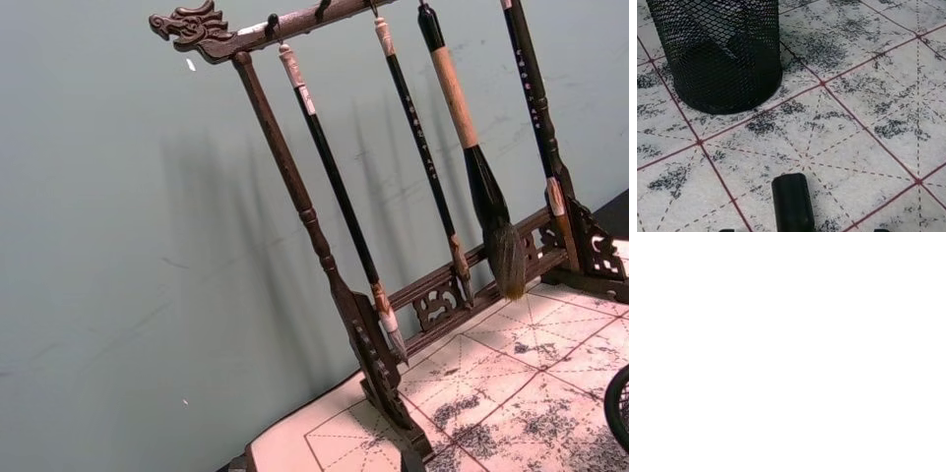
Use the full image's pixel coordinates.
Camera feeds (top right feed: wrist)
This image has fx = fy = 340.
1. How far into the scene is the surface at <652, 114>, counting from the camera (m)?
0.240
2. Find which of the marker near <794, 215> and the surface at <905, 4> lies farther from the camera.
surface at <905, 4>
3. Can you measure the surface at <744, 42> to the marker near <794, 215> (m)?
0.105
